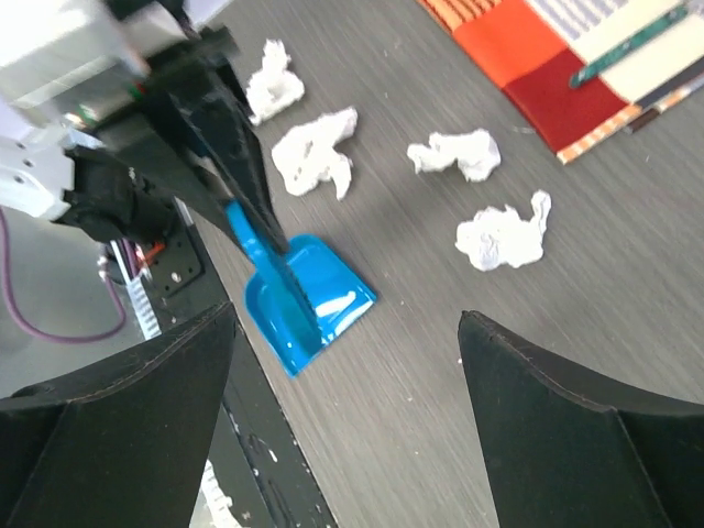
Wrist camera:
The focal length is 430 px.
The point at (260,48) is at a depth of 57.1 cm.
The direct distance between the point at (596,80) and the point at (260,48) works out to 40.9 cm.
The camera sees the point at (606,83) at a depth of 41.0 cm.
